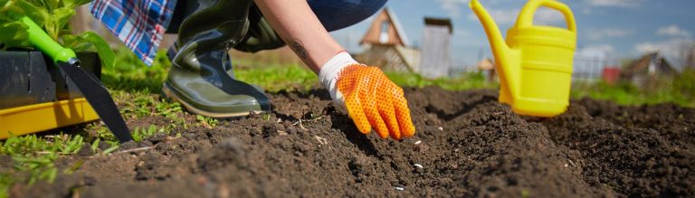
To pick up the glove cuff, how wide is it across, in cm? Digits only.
8.6
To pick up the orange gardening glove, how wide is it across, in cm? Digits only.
9.2
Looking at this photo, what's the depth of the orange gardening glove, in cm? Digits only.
97.9
